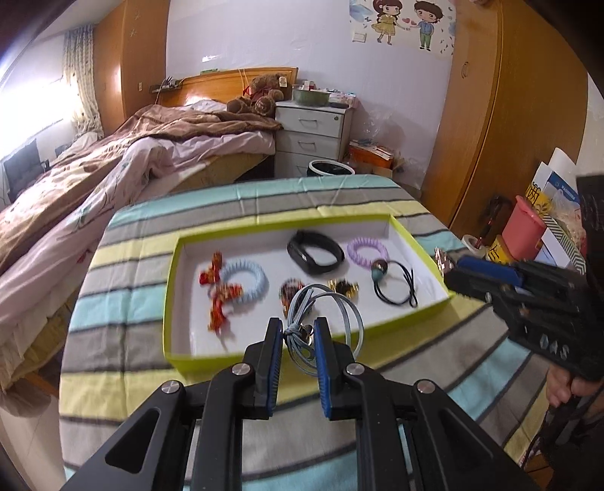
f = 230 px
[request] In three-dimensional space, how far apart are the point at (484, 224) and the point at (296, 440)?
[reply] 109.3 cm
[request] Pick the nearer of the point at (296, 440) and the point at (147, 308).
[reply] The point at (296, 440)
[request] If you measured straight from the point at (439, 127) to the point at (147, 308) with a ruler, what would you get?
[reply] 177.8 cm
[request] How much farther than the point at (484, 224) is the point at (439, 127) from the camera?
[reply] 38.9 cm
[request] Let me know the depth of the point at (400, 415).
[reply] 6.3 cm
[request] Can you see whether the point at (169, 215) or the point at (462, 375) is farther from the camera?
[reply] The point at (169, 215)
[request] how far is the point at (400, 415) from the point at (462, 375) in real life
[reply] 17.5 cm
